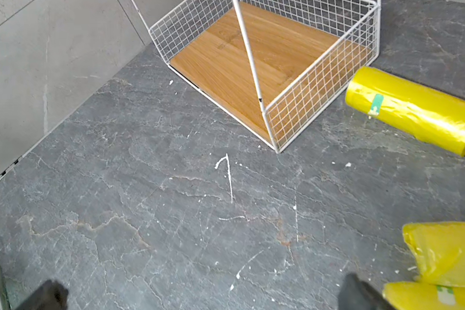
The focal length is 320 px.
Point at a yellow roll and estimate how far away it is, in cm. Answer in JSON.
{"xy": [442, 120], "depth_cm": 31.8}
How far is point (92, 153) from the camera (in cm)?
54.3
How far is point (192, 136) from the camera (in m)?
0.484
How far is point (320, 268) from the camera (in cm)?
31.6
